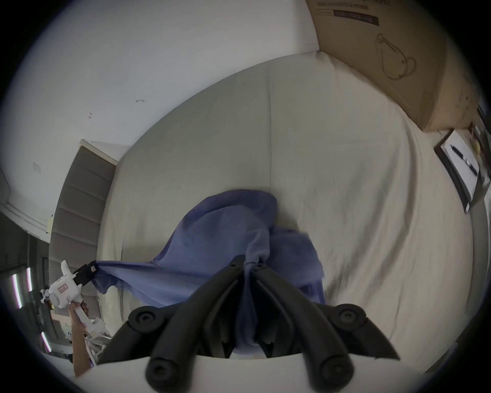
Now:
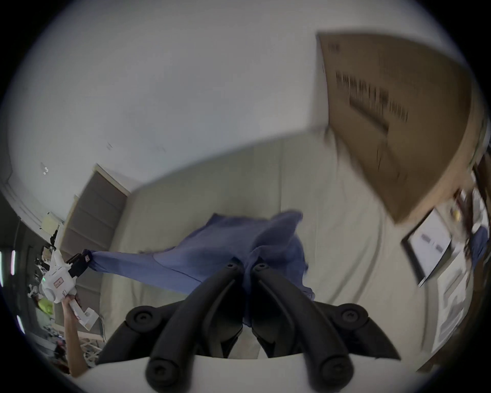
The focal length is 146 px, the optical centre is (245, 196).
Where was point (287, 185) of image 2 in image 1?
[276, 87]
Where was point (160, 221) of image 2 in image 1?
[139, 167]
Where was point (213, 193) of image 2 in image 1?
[191, 118]
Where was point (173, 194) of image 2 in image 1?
[153, 138]
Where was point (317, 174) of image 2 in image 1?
[310, 76]
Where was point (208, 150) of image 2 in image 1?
[189, 90]
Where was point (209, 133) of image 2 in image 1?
[188, 71]
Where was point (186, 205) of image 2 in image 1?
[163, 140]
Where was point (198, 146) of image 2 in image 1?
[178, 88]
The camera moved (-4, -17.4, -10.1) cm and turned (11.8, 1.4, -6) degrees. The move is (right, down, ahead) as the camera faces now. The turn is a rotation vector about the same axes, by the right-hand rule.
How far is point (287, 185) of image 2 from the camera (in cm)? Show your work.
In image 1: (276, 87)
Lens distortion: too large to triangulate
Estimated depth ≈ 46.9 cm
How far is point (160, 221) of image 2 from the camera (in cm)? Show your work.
In image 1: (139, 167)
Lens distortion: too large to triangulate
Estimated depth ≈ 57.9 cm
